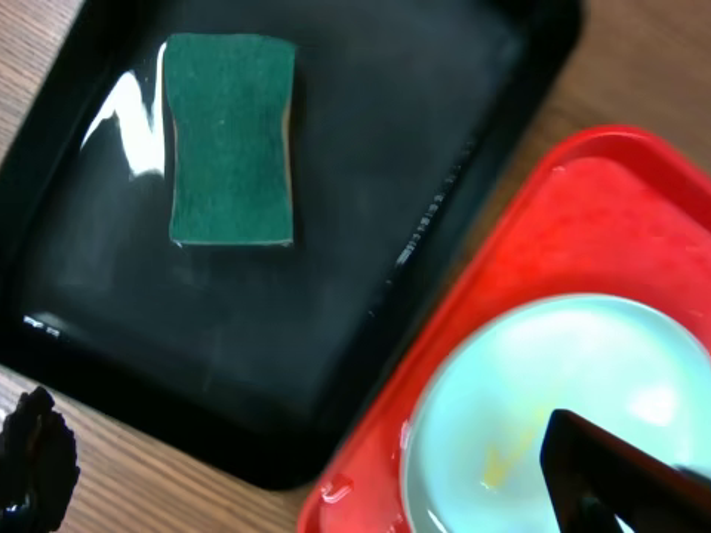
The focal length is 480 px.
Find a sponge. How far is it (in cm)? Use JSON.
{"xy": [228, 71], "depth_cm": 20.5}
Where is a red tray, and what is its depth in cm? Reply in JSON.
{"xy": [621, 227], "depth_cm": 26.1}
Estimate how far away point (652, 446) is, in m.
0.279
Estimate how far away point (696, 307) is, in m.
0.271
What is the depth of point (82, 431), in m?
0.257
